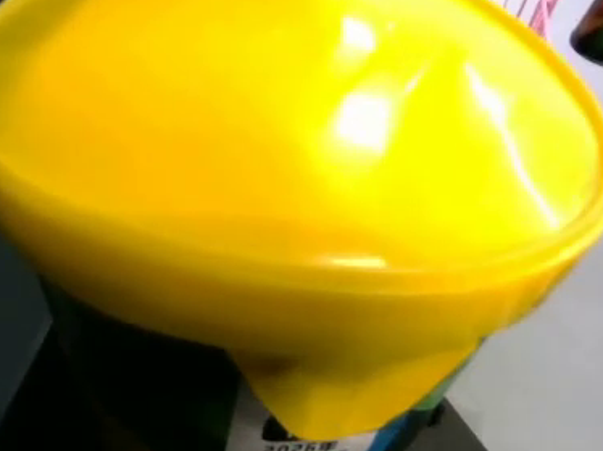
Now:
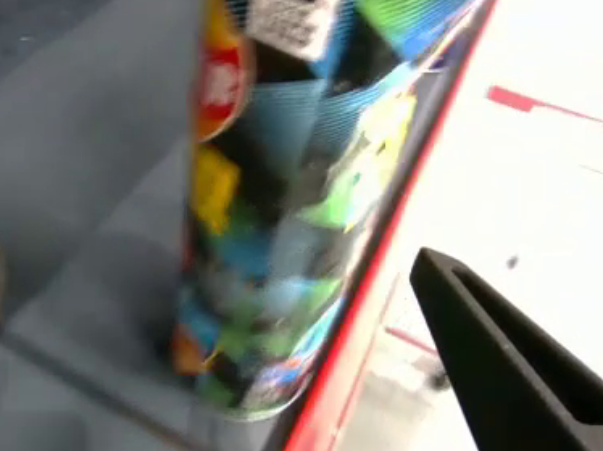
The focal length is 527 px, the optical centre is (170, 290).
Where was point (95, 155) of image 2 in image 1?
out of view
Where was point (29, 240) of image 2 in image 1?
out of view
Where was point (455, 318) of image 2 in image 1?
on the gripper
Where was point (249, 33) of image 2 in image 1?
moved
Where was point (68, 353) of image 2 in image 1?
out of view
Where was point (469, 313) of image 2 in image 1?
on the gripper
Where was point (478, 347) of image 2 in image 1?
on the gripper
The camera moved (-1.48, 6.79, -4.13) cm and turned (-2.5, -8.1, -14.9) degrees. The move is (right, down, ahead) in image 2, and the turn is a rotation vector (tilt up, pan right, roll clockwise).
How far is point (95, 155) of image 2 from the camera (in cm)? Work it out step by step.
Match in image 1: out of view, so can't triangulate
Depth by eye ≈ 36.2 cm
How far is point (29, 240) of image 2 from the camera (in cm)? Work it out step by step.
Match in image 1: out of view, so can't triangulate
Depth by eye ≈ 31.2 cm
